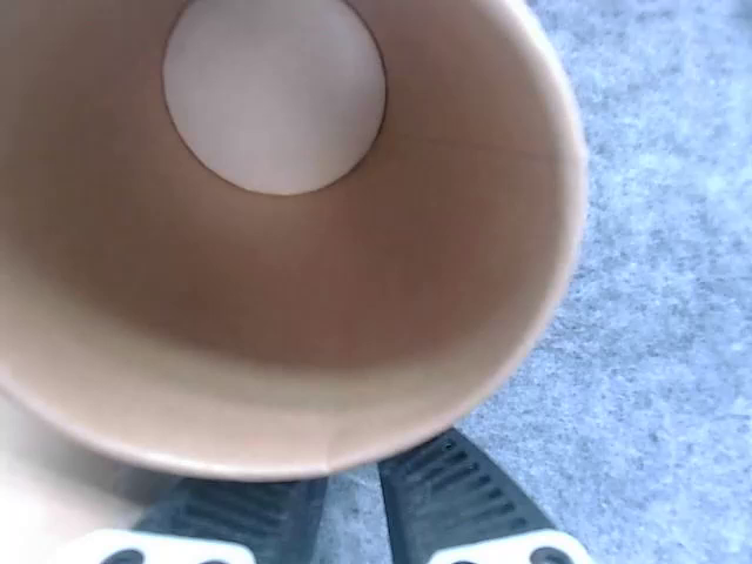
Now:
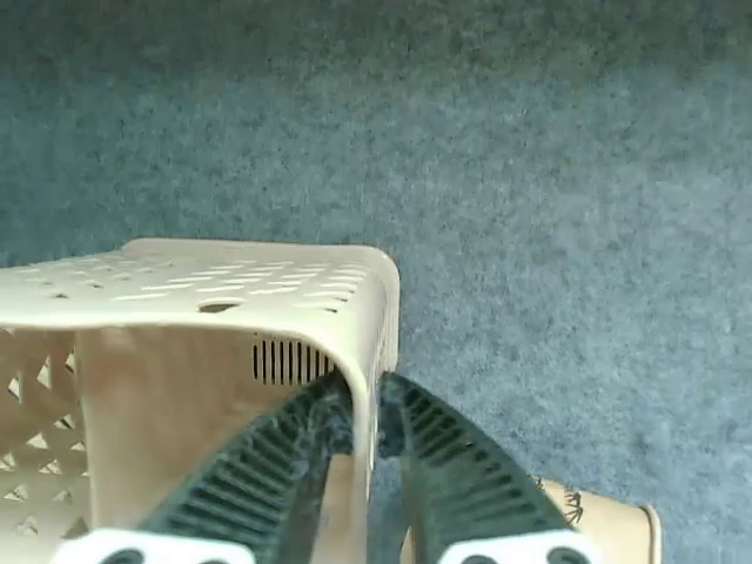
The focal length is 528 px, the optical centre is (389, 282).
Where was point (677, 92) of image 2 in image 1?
out of view
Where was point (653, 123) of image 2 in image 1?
out of view
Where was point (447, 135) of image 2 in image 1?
out of view
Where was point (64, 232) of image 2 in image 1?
out of view
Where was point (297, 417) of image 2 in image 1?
on the gripper
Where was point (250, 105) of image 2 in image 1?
out of view
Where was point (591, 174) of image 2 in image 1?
out of view
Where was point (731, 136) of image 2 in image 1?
out of view
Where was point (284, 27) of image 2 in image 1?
out of view
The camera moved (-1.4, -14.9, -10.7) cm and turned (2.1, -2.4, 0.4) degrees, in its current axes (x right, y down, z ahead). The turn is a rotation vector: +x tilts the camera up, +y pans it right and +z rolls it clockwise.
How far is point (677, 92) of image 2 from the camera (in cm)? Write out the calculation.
Same point in image 1: out of view, so can't triangulate
Depth ≈ 28.8 cm
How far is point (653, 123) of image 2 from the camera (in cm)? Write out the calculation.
Same point in image 1: out of view, so can't triangulate
Depth ≈ 28.6 cm
